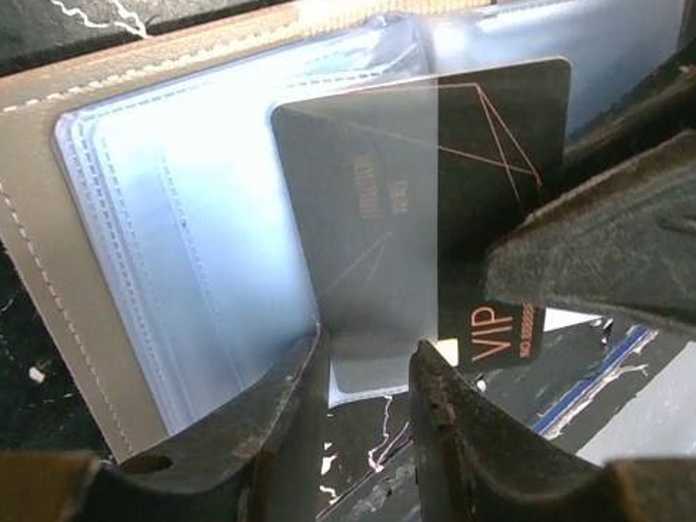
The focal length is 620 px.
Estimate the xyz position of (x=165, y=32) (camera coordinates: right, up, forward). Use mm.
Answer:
(-30, 38, 104)

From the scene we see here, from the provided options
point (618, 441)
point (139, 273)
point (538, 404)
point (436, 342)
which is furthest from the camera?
point (618, 441)

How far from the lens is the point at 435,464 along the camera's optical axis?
0.299 feet

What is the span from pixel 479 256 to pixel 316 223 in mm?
37

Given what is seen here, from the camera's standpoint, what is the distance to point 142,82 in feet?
0.335

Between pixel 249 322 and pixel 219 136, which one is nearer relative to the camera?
pixel 219 136

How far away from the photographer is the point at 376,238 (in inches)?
5.19

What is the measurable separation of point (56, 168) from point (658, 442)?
1.378 ft

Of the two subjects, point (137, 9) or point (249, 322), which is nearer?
point (137, 9)

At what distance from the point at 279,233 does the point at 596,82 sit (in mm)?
79

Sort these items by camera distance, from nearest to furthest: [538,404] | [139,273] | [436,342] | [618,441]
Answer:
1. [139,273]
2. [436,342]
3. [538,404]
4. [618,441]

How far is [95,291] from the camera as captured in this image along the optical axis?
0.113 metres

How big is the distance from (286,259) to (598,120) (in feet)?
0.233

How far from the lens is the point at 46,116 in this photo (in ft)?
0.315

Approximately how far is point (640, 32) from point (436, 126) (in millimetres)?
56

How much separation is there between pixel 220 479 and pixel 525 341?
0.105 metres

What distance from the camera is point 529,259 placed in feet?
0.377

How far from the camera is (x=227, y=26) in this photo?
0.106 metres

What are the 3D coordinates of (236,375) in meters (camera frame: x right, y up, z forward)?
(-0.025, -0.025, 0.138)

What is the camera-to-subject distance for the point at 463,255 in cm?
13.5

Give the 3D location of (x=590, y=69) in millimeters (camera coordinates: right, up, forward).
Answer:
(54, 42, 135)

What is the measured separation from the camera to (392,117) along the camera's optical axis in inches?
4.62

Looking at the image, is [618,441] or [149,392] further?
[618,441]
